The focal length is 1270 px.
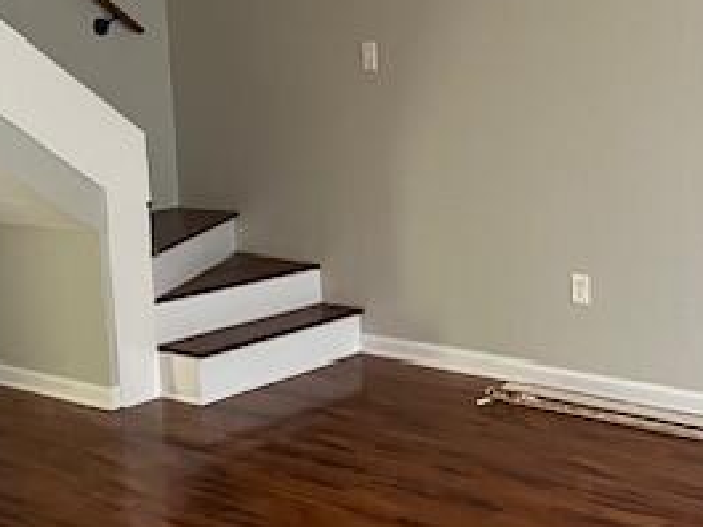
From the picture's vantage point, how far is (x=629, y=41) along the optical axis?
421cm

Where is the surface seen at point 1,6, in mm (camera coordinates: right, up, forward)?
(-1316, 979, 5041)

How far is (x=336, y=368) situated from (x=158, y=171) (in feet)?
4.53

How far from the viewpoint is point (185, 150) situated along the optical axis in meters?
5.86

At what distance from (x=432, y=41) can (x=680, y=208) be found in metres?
1.23

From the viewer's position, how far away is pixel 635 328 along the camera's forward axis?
4383 mm

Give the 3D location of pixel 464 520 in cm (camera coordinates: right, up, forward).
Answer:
(31, -70, 345)

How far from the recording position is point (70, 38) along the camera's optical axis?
17.5ft

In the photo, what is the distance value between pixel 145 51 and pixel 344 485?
2604 millimetres

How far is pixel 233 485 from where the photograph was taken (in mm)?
3831

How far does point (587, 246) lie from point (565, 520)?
1.34 meters

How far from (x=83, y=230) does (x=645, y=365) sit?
203cm

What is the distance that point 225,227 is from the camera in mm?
5621

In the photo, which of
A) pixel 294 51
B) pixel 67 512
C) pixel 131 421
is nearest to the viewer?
pixel 67 512

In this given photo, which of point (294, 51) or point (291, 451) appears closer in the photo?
point (291, 451)

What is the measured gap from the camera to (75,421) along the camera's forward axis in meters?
4.58

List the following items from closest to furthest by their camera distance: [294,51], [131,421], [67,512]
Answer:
[67,512]
[131,421]
[294,51]

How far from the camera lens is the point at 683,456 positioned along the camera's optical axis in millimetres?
3858

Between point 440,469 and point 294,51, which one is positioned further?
point 294,51

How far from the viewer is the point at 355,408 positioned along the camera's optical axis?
14.9ft

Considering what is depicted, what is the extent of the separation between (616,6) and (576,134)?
1.57 ft

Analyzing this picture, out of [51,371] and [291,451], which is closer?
[291,451]

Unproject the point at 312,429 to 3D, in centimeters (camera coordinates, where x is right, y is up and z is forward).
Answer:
(-12, -56, 431)
